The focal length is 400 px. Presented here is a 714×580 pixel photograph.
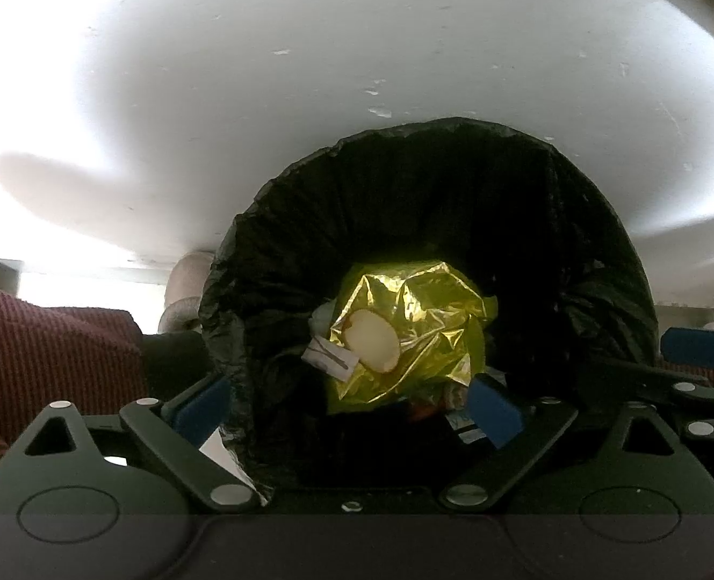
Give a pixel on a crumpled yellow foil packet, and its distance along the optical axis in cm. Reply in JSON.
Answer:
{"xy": [423, 330], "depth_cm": 31.7}

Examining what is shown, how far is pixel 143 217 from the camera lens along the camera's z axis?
1.183 ft

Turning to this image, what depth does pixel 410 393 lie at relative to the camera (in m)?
0.323

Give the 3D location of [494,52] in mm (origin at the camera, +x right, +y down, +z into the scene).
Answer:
(67, -114, 163)

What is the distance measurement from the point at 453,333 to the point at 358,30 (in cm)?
22.4

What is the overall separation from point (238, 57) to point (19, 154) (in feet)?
0.738

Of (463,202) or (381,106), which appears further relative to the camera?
(463,202)

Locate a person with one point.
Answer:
(5, 350)

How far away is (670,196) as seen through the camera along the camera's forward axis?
26.9cm

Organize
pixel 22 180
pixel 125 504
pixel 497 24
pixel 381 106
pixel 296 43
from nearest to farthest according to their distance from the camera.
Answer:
pixel 125 504 → pixel 497 24 → pixel 296 43 → pixel 381 106 → pixel 22 180

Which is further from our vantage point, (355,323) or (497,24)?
(355,323)

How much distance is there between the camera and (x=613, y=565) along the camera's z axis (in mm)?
38

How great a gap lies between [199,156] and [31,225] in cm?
30.3

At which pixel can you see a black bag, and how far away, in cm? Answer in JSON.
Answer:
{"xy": [435, 201], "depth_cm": 27.7}

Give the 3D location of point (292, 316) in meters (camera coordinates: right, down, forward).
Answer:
(-0.047, 0.019, 0.290)

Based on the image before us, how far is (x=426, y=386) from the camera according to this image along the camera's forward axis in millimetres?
321

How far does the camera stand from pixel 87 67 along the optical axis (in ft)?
0.525

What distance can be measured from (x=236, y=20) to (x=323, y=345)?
238mm

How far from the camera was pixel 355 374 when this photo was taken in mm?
315

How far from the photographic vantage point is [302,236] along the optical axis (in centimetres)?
25.2
